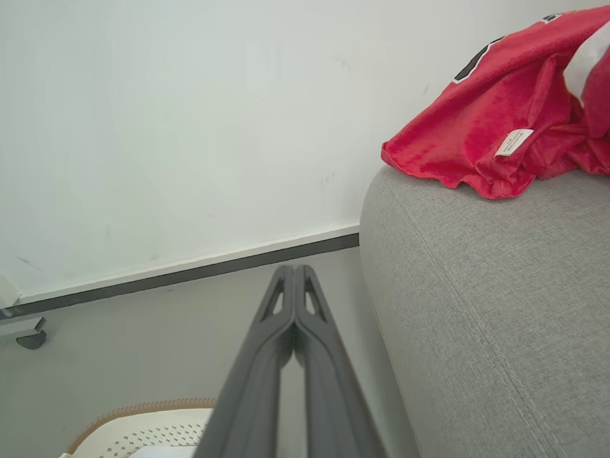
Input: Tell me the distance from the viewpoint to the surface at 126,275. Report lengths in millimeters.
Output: 835
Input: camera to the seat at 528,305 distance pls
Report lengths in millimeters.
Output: 207
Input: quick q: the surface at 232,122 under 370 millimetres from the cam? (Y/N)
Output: N
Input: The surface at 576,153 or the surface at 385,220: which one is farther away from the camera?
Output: surface at 385,220
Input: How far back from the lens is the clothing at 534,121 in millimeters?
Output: 269
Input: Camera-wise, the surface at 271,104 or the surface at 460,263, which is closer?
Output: surface at 460,263
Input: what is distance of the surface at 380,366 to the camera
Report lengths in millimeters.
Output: 528
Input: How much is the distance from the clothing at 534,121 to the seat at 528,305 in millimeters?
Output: 162
